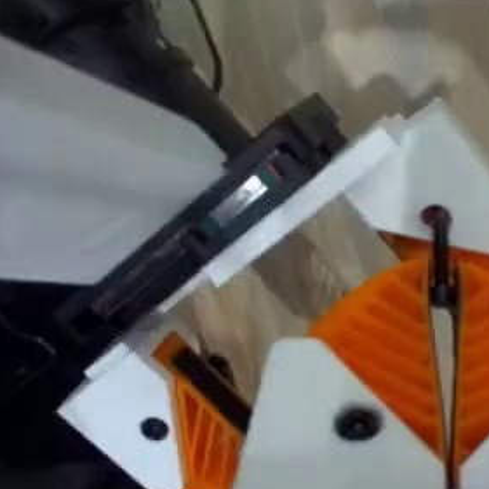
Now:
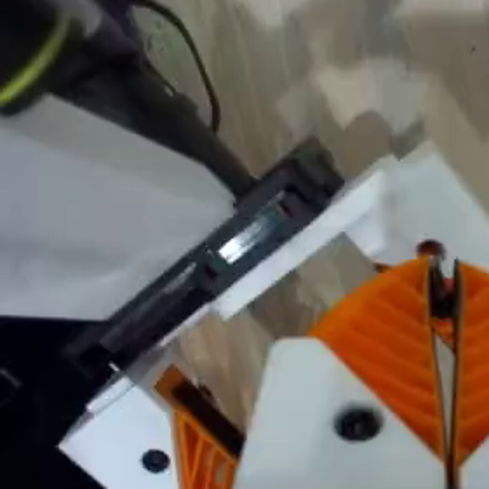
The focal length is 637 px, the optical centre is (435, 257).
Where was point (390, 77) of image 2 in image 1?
[405, 37]
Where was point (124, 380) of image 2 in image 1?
[121, 346]
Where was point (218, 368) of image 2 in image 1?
[234, 338]
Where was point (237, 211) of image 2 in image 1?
[227, 171]
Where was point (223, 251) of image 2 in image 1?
[214, 213]
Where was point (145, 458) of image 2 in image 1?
[144, 426]
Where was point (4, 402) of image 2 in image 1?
[41, 371]
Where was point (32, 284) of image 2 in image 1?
[7, 245]
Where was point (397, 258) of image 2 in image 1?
[400, 226]
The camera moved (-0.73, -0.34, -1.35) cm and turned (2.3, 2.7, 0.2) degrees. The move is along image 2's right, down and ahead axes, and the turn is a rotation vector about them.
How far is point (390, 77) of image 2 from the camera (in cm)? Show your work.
Match in image 1: (405, 37)
Lens distortion: small
Without the rotation = (405, 37) rotated by (-2.3, -2.7, -0.2) degrees = (375, 65)
Shift in x = 375 - 390 = -15 px
Pixels from centre = 375 - 435 = -60 px
Depth = (focal length * move right - pixels from centre * move ahead) / shift = (637 * (-0.73) - (-60) * (-1.35)) / (-15) = (-465.01 - 81) / (-15) = -546.01 / (-15) = 36.4 cm
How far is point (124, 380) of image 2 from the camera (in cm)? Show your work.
Match in image 1: (121, 346)
Lens distortion: small
Without the rotation = (121, 346) rotated by (-2.3, -2.7, -0.2) degrees = (81, 376)
Shift in x = 81 - 124 = -43 px
Pixels from centre = 81 - 435 = -354 px
Depth = (focal length * move right - pixels from centre * move ahead) / shift = (637 * (-0.73) - (-354) * (-1.35)) / (-43) = (-465.01 - 477.9) / (-43) = -942.91 / (-43) = 21.9 cm
